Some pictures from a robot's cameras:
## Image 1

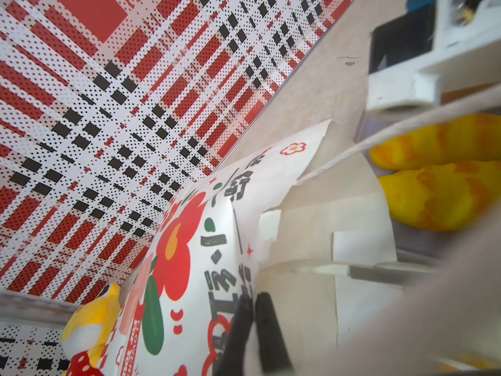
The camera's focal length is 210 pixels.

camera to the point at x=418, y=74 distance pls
Looking through the camera, the point at x=418, y=74 is about 99 millimetres away.
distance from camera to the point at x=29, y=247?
The point at x=29, y=247 appears at a camera distance of 434 millimetres.
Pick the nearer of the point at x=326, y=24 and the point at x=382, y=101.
Between the point at x=326, y=24 and the point at x=382, y=101, the lens is nearest to the point at x=382, y=101.
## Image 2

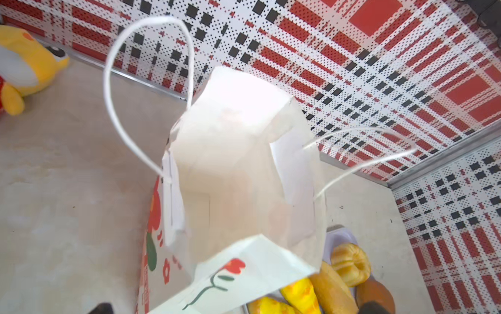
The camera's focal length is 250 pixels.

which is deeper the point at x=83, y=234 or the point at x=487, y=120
Between the point at x=83, y=234 and the point at x=487, y=120, the greater distance from the camera belongs to the point at x=487, y=120.
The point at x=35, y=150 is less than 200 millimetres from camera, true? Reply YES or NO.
NO
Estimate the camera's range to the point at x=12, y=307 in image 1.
In camera coordinates, the point at x=12, y=307 in image 1 has a depth of 426 millimetres.
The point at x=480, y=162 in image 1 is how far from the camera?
The point at x=480, y=162 in image 1 is at a depth of 173 millimetres.
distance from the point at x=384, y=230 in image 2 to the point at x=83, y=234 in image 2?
The point at x=384, y=230 in image 2 and the point at x=83, y=234 in image 2 sit about 787 millimetres from each other.
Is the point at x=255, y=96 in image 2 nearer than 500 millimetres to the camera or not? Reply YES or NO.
YES
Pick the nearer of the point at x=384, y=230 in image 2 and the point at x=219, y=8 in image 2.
Of the point at x=384, y=230 in image 2 and the point at x=219, y=8 in image 2, the one in front from the camera's view is the point at x=219, y=8 in image 2.
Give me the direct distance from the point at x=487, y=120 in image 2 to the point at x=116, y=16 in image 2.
The distance from the point at x=487, y=120 in image 2 to the point at x=116, y=16 in image 2 is 991 millimetres.
